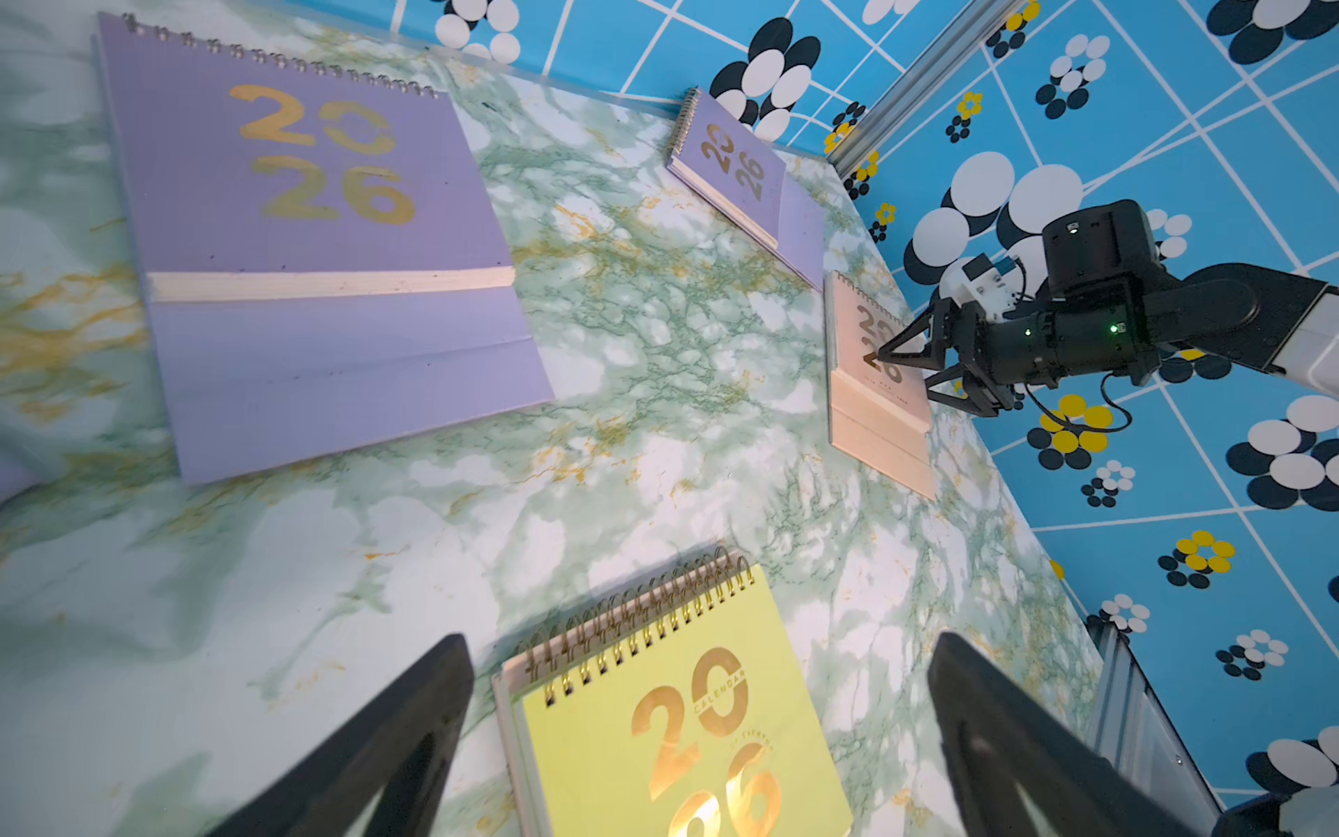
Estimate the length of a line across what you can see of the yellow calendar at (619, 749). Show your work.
Physical size ~ 15.7 cm
Edges: (515, 787), (805, 684)
Apparent size = sqrt((805 - 515)**2 + (787 - 684)**2) = 308 px
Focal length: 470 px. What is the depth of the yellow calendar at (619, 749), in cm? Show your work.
Depth = focal length * physical size / apparent size = 470 * 15.7 / 308 = 24.0 cm
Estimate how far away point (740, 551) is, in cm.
32.0
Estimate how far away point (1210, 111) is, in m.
0.497
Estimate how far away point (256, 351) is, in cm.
20.5
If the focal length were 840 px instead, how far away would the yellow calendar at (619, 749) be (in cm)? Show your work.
Depth = focal length * physical size / apparent size = 840 * 15.7 / 308 = 42.8 cm
